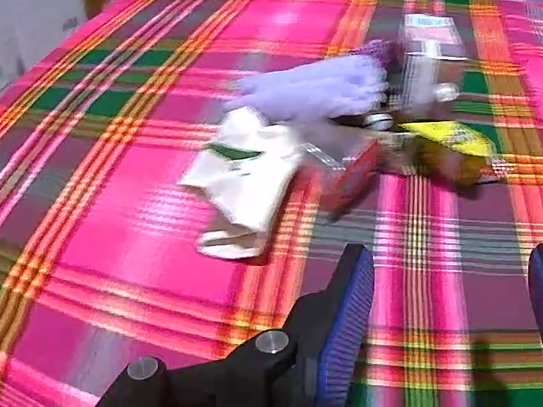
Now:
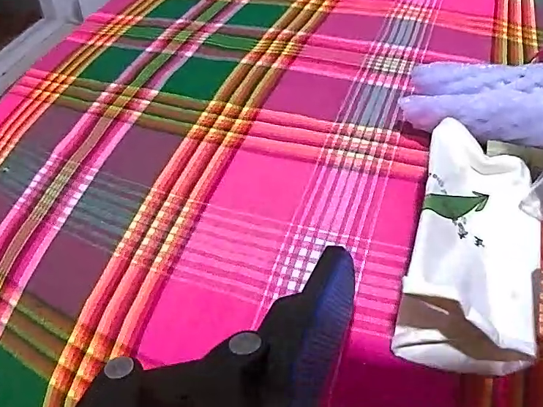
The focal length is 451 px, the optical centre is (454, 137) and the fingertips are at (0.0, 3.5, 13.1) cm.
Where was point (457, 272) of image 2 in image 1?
[215, 184]
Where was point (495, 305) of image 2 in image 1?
[239, 206]
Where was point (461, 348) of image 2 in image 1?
[237, 242]
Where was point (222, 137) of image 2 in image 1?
[121, 138]
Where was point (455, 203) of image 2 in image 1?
[234, 153]
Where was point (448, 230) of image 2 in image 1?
[222, 165]
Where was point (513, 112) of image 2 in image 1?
[285, 98]
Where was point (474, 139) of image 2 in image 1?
[263, 118]
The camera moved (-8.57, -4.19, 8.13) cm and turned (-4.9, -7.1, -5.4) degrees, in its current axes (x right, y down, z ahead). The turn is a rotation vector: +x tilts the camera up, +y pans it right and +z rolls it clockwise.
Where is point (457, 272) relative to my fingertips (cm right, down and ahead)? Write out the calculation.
Match in image 1: (215, 184)
Lens distortion: too large to triangulate
Depth by eye ≈ 11.6 cm
Right of the camera = (x − centre x) × depth / focal length = (457 − 454) × 11.6 / 451 = 0.1 cm
Down from the camera = (y − centre y) × depth / focal length = (272 − 137) × 11.6 / 451 = 3.5 cm
From the fingertips = (right, down, depth) − fingertips = (0.1, 3.5, 11.6) − (0.0, 3.5, 13.1) = (0.1, 0.0, -1.5) cm
Between the fingers? yes
